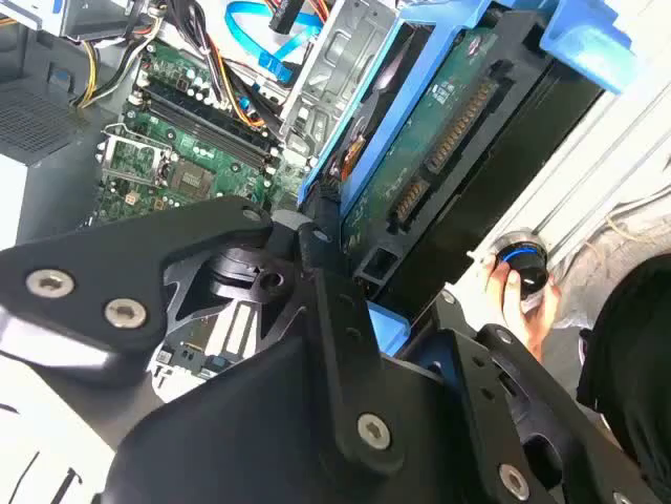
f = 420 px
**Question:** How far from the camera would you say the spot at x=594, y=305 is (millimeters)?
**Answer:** 725 mm.

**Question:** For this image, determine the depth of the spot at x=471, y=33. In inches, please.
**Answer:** Its depth is about 4.3 in.

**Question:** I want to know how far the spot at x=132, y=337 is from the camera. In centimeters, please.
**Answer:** About 6.2 cm.

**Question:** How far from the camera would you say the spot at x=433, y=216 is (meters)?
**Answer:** That's 0.107 m.

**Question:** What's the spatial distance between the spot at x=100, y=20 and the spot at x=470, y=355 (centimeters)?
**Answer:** They're about 35.1 cm apart.

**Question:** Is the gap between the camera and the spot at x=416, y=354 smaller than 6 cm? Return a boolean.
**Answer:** False

